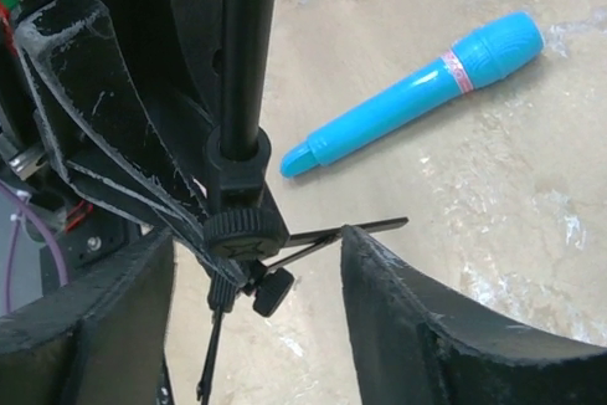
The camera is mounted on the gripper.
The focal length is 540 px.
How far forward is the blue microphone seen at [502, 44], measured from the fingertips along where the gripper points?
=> 25.6 cm
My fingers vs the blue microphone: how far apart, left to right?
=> Right by 18.7 cm
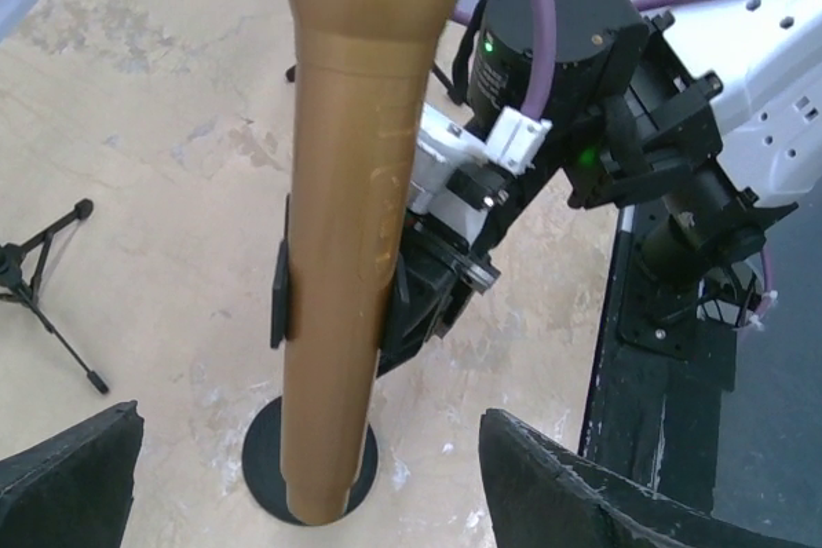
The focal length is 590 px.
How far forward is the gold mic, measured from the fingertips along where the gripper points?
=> 5.9 cm
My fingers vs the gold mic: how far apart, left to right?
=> Right by 1.4 cm
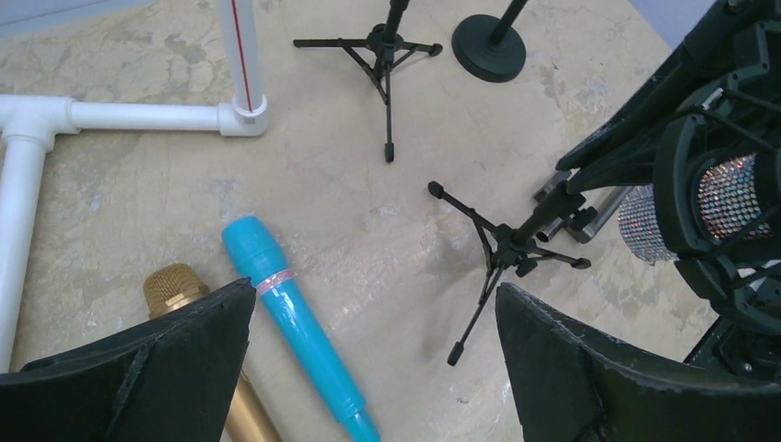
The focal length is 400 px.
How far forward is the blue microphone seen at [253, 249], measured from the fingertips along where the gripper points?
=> 13.5 cm
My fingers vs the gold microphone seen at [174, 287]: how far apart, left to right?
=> Left by 17.2 cm
